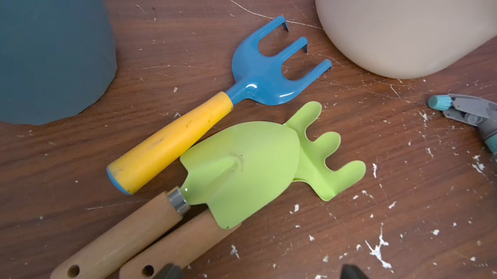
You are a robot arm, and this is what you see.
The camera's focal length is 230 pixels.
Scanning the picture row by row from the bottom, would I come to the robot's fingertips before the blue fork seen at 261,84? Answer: yes
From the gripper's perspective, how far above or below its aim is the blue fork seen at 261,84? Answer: 1.2 inches up
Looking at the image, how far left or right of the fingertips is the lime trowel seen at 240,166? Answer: 0.5 inches to the left
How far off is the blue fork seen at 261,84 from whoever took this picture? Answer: 8.1 inches
